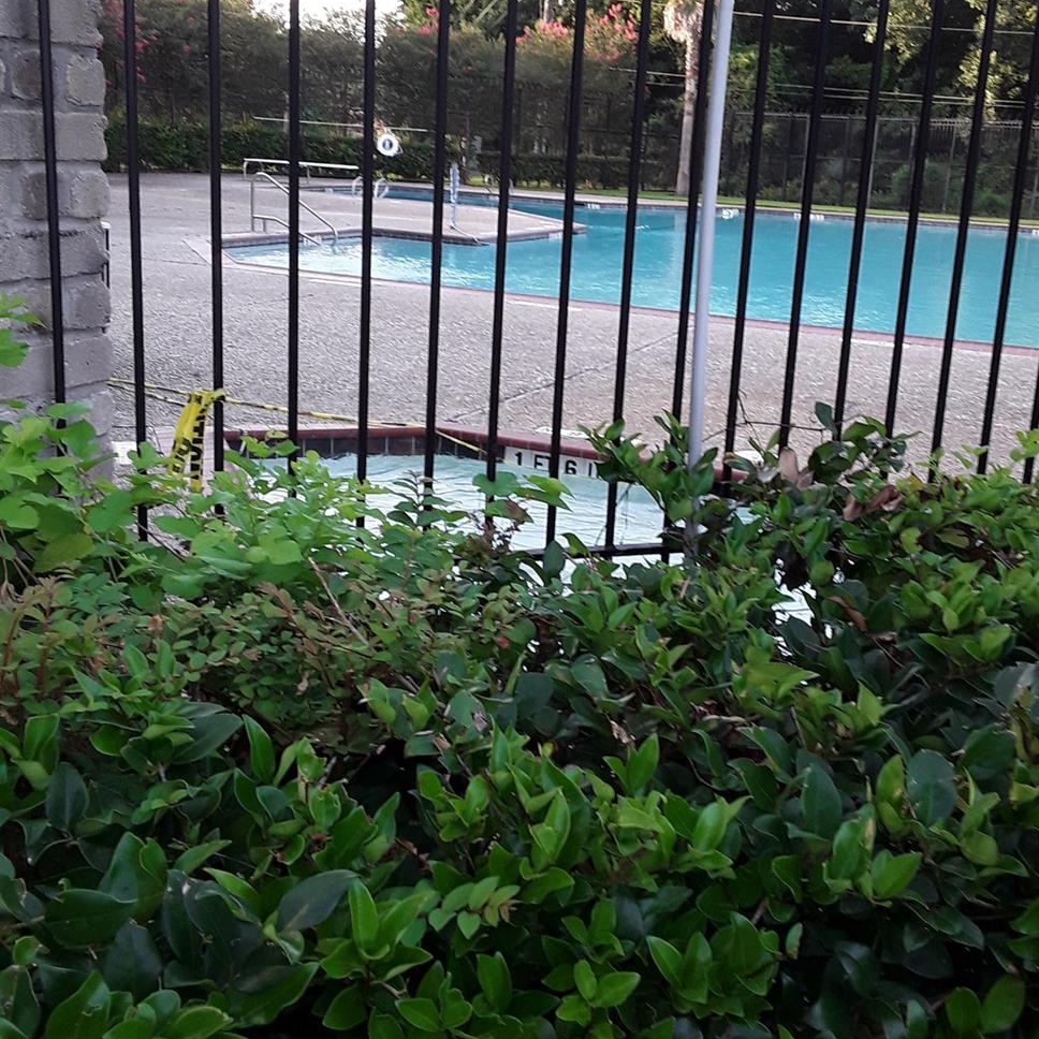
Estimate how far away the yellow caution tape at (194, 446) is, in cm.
211.8
